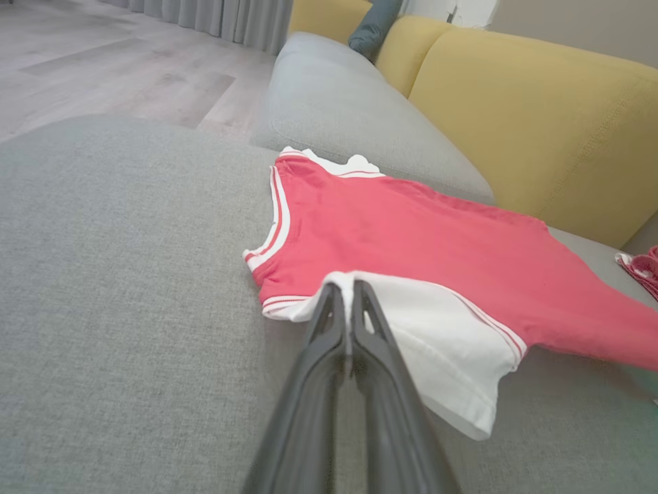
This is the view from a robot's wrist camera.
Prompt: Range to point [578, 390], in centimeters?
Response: About 25.2 cm from the camera.

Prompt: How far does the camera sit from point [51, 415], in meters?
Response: About 0.154 m from the camera.

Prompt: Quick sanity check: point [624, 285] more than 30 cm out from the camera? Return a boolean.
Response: true

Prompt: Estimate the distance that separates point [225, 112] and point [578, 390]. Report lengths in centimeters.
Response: Somewhere around 173.6 cm.

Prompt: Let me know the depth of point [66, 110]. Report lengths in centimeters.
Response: 119.7 cm.

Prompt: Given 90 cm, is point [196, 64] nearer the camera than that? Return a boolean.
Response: false

